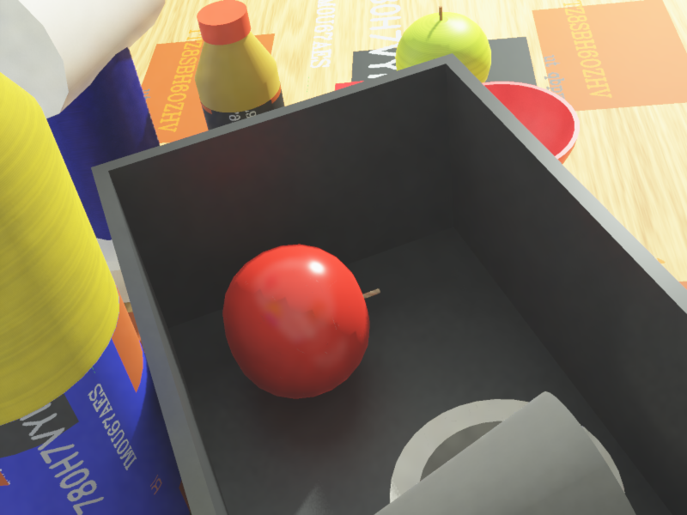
**Question:** Report the depth value at the spot at pixel 222,432.
**Answer:** 46.3 cm

**Question:** Looking at this photo, what's the depth of the spot at pixel 557,459?
**Answer:** 31.0 cm

**Question:** Quick one: depth of the spot at pixel 152,439?
**Answer:** 34.6 cm

**Question:** Distance, the spot at pixel 168,47 to the spot at pixel 557,459?
**Answer:** 57.2 cm

**Question:** Determine whether the spot at pixel 68,142 is located at a distance greater than 40 cm from the camera.
**Answer:** yes

